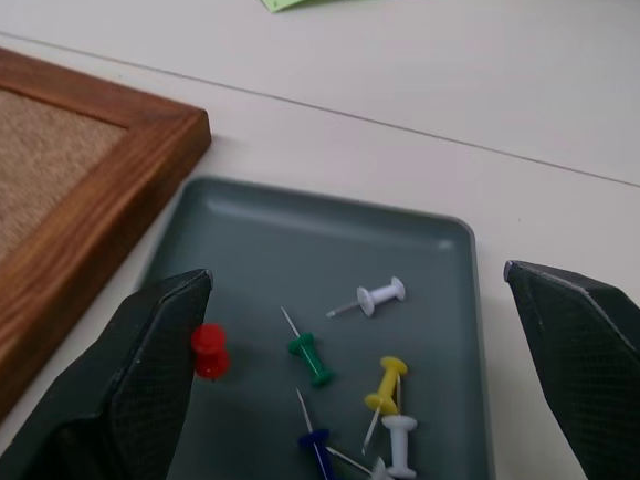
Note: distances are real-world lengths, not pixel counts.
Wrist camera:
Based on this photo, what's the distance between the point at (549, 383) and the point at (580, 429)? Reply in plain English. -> The distance separating the point at (549, 383) and the point at (580, 429) is roughly 11 mm.
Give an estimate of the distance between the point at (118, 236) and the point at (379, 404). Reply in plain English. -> As the crow flies, the point at (118, 236) to the point at (379, 404) is 87 mm.
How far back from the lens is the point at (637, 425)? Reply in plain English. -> Measured from the camera, the point at (637, 425) is 61 mm away.
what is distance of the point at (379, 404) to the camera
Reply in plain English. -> Along the camera's viewing axis, the point at (379, 404) is 116 mm out.
